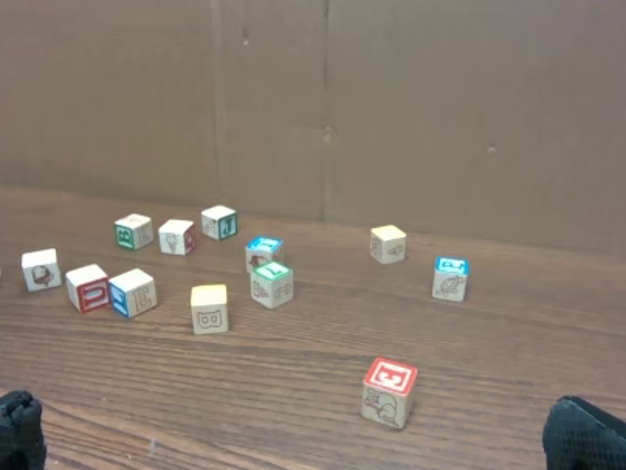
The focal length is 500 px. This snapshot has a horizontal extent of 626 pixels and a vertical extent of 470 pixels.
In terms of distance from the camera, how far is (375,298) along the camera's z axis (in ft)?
1.592

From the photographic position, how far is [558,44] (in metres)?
0.508

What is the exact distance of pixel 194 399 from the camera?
0.359 metres

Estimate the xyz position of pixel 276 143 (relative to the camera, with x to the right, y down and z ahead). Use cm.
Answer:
(-4.6, -11.6, 63.6)

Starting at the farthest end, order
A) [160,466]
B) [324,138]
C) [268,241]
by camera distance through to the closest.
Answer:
[324,138] > [268,241] > [160,466]

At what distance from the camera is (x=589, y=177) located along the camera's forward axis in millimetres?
551

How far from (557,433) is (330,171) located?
55.0 centimetres

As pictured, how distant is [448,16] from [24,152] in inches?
26.06

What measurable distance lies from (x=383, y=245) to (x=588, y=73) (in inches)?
10.65

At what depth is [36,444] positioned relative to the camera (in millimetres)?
90

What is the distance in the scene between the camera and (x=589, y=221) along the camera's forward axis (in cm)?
57.1

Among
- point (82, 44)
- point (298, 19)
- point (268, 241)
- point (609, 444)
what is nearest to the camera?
point (609, 444)

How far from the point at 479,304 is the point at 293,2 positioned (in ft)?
1.252

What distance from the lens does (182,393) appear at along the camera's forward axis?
1.199 ft

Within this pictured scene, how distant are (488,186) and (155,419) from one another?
435 millimetres

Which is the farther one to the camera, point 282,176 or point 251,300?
point 282,176

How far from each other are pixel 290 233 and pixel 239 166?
0.121 m

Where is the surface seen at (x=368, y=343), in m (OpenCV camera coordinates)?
(0.046, 0.090, 0.420)

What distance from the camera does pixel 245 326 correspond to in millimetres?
442

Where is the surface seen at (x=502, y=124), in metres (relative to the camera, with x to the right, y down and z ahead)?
(0.208, -0.121, 0.553)

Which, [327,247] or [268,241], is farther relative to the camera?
[327,247]

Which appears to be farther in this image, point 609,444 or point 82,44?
point 82,44

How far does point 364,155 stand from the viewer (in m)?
0.610
